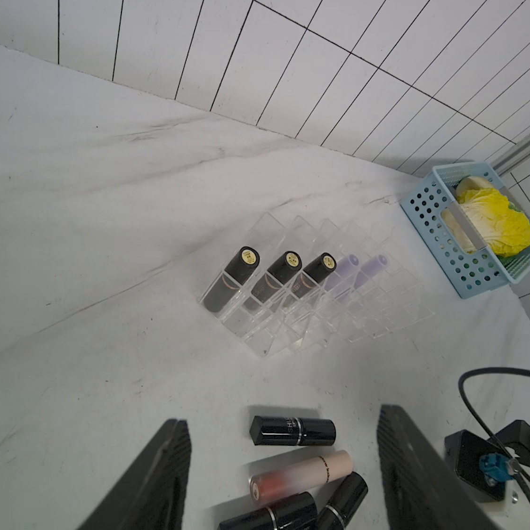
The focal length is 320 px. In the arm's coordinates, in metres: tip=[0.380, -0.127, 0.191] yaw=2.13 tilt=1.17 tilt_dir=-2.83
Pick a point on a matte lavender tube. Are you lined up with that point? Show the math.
Matte lavender tube: pixel (349, 269)
Where the gripper would land if lowered straight down: (140, 468)
Error right in the image: about 0.147 m
Error up in the image: about 0.154 m
Image right, in the arm's axes = (cos(yaw), sin(yaw)) = (cos(2.13), sin(2.13)) = (-0.531, 0.848)
Image up, in the arm's axes = (-sin(yaw), cos(yaw)) = (-0.848, -0.531)
Move = error right * image right + error up * image up = 0.147 * (-0.531, 0.848) + 0.154 * (-0.848, -0.531) = (-0.209, 0.043) m
New position = tip + move = (0.380, -0.127) + (-0.209, 0.043) = (0.171, -0.084) m
Length of the move = sqrt((-0.209)^2 + 0.043^2) = 0.213 m
Lined up (within 0.02 m)? 0.213 >= 0.02, so no
